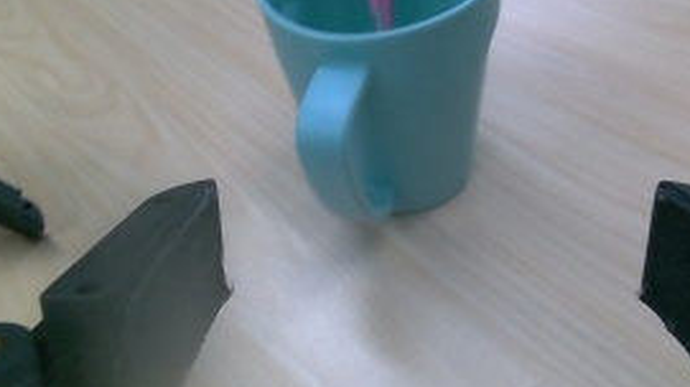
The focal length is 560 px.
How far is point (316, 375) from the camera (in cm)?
20.3
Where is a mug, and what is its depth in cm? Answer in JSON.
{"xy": [385, 62], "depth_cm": 17.1}
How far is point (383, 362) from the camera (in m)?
0.202
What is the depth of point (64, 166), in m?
0.295
